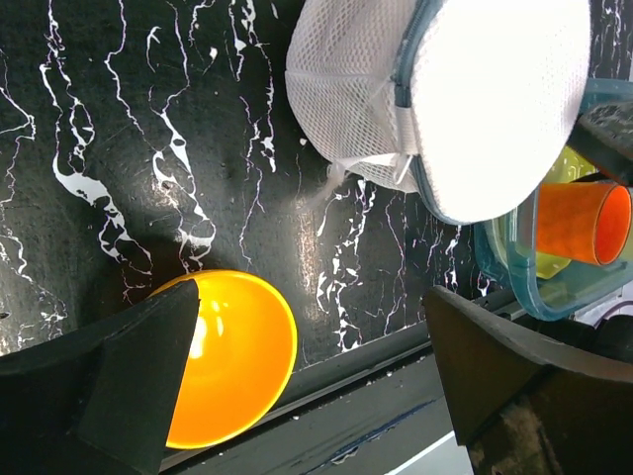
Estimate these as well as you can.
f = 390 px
### How much distance separates the camera from the point at x=576, y=175? Use centimeters.
51.4 centimeters

### Estimate the distance from the camera to the point at x=198, y=410. Use centimeters.
24.9 centimeters

### How much farther from the viewer is the point at x=417, y=333 than the point at x=214, y=374? Use centimeters.
16.2 centimeters

### What's the z-distance of the point at x=515, y=237 from the camera? Use centimeters.
37.1 centimeters

### Please tell me the depth of the point at x=143, y=283 as seen from the camera. Use centimeters.
25.9 centimeters

